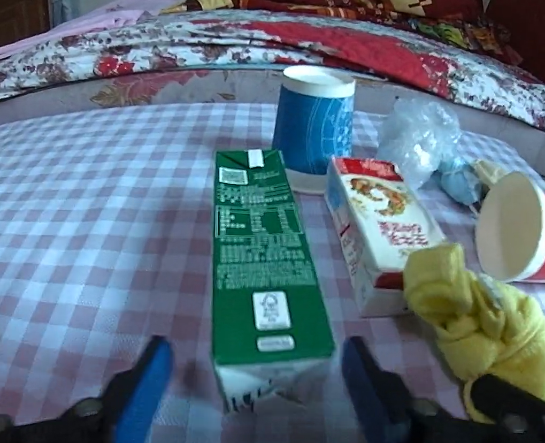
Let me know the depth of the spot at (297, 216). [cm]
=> approx. 13.7cm
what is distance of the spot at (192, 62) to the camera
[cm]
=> approx. 40.7cm
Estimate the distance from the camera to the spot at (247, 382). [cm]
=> approx. 9.3cm
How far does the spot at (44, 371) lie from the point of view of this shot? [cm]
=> approx. 11.8cm
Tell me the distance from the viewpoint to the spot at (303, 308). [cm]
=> approx. 10.0cm
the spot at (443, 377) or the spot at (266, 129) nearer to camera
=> the spot at (443, 377)
